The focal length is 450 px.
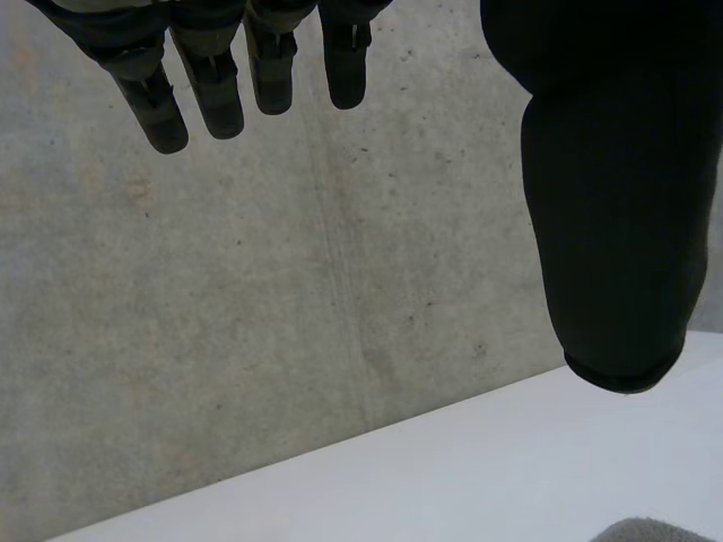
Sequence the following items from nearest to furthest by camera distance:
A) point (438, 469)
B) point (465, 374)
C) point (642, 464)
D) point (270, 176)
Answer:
point (642, 464) < point (438, 469) < point (270, 176) < point (465, 374)

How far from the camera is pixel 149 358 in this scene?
1.907ft

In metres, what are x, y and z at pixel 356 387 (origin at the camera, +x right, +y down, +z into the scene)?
(-0.009, 0.171, 0.671)

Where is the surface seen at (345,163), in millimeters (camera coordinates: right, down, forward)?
(-26, -169, 671)

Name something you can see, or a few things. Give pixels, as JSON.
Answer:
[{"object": "towel", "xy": [661, 531]}]

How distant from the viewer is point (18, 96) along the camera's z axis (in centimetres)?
53.6

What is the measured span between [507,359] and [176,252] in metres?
0.554

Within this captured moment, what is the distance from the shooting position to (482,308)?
0.745 meters

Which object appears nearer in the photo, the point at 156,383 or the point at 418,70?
the point at 156,383

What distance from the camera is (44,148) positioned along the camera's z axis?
21.44 inches

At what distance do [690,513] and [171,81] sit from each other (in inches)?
29.57

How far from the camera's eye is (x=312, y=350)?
0.651 meters

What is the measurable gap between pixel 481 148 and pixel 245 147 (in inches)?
15.32

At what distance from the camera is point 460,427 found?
63.5 centimetres

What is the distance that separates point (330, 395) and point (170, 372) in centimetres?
22.6

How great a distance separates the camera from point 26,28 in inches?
21.19

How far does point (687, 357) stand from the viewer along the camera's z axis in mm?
706

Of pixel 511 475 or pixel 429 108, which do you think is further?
pixel 429 108
